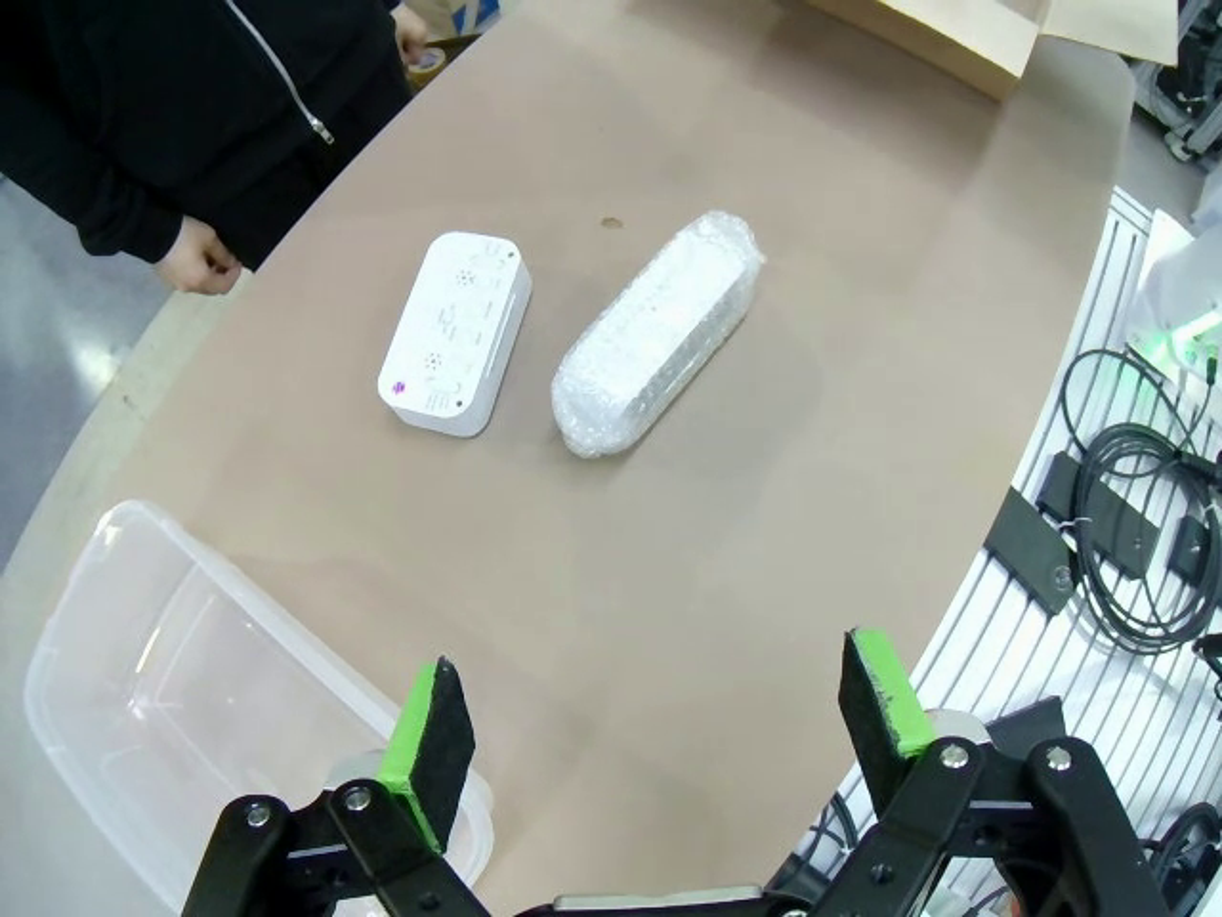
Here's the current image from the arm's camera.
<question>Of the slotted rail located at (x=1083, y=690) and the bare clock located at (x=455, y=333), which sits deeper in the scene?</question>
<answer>slotted rail</answer>
